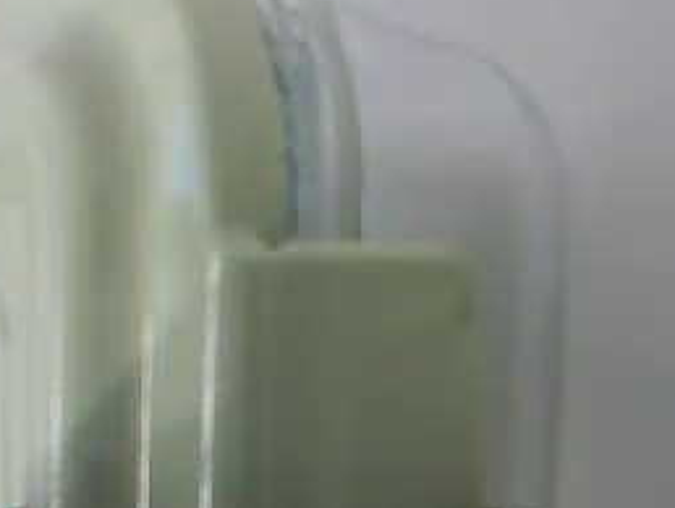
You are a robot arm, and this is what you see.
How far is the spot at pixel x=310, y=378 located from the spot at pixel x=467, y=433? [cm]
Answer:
1.7
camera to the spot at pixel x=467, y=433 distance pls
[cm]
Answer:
10.9
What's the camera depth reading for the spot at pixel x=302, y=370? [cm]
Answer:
10.0
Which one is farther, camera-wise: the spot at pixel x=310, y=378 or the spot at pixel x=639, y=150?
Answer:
spot at pixel x=639, y=150
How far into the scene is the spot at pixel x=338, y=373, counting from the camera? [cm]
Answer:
10.2
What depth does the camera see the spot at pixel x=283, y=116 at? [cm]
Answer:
10.6
